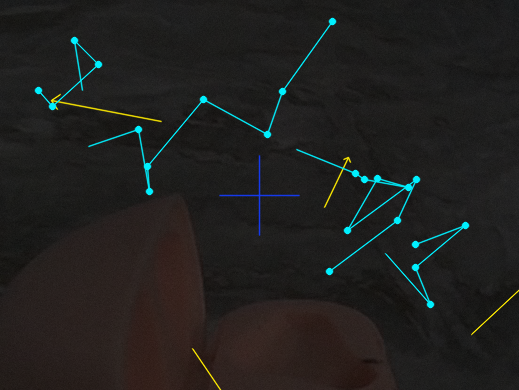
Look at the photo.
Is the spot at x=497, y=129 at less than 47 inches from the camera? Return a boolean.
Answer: true
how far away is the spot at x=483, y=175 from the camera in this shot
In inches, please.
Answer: about 19 inches
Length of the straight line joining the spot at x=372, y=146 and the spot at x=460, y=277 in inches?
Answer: about 4 inches
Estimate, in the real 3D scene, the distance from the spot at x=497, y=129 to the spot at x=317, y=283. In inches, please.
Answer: about 10 inches
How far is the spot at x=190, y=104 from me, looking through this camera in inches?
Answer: about 16 inches
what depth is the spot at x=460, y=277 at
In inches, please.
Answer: about 15 inches
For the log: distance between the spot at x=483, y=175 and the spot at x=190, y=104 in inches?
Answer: about 8 inches
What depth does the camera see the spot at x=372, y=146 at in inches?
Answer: about 18 inches
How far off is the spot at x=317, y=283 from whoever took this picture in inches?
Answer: about 14 inches
